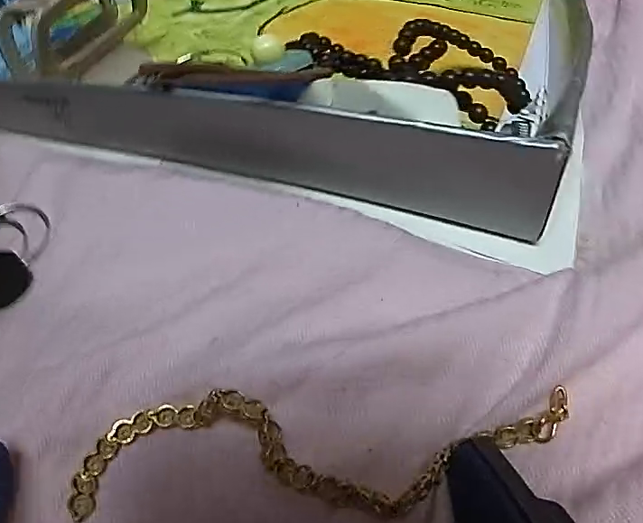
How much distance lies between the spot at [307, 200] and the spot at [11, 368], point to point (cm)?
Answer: 9.4 cm
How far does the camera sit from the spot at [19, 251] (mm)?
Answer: 156 mm
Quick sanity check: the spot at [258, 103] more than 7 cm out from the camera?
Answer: yes
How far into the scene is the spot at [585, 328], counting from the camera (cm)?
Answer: 12.3 cm
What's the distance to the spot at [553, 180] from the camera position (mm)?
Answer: 130 mm
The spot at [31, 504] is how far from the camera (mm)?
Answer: 102 mm
